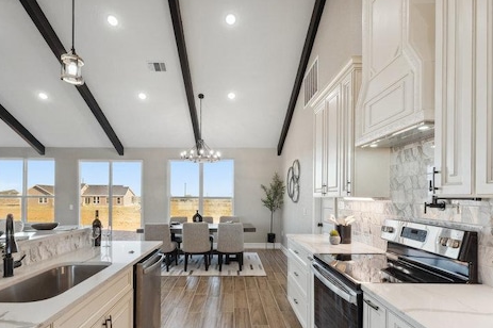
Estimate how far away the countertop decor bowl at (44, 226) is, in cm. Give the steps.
Endpoints: (30, 226), (58, 226)
Actual size ≈ 24.4 cm
Size in pixels = 58 − 30 = 28 px
Focal length ≈ 280 px
Depth = focal length × actual size / size in pixels = 280 × 24.4 / 28 = 244.0 cm
